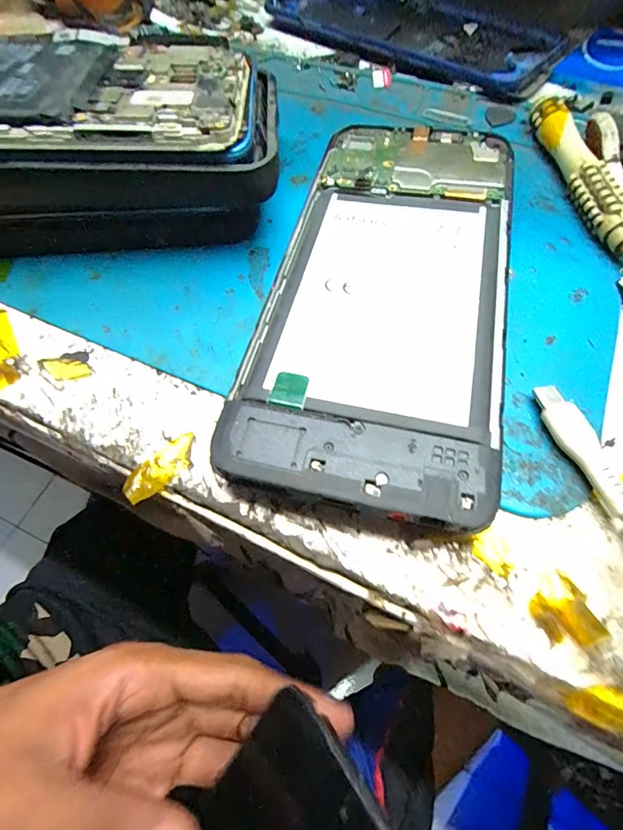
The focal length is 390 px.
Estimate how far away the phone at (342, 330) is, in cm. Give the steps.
Opposite edges: (360, 125), (360, 509)
True size parallel to the image plane ≈ 12.2 cm
Size in pixels = 509 - 125 = 384 px
Depth = focal length · true size / size in pixels = 390 · 12.2 / 384 = 12.4 cm
